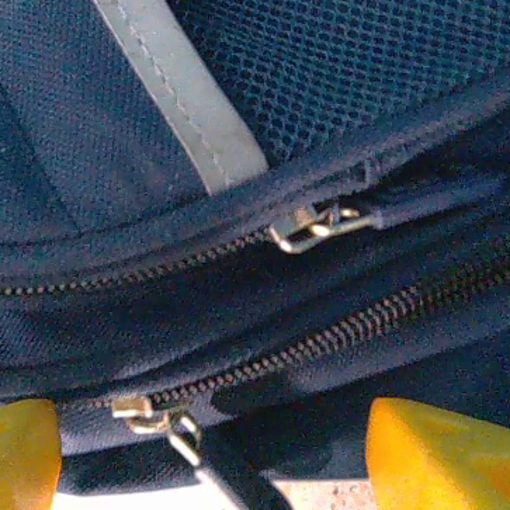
Which way should the gripper move sideways to line up with the metal zipper slider at [429, 195], left or right?
Right.

Relative to the bag at [350, 224], tell me if the metal zipper slider at [429, 195] is right or left in the image.
Right.

